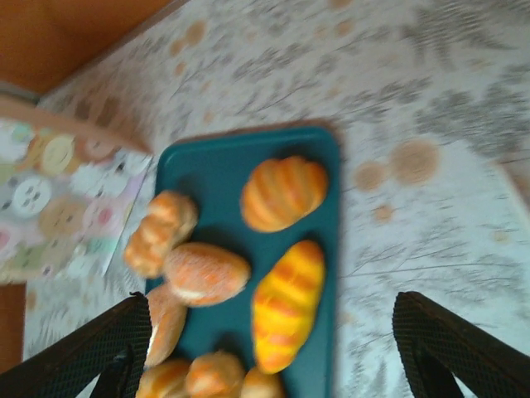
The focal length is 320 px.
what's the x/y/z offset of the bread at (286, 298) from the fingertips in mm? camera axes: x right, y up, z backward 16, -55, -195
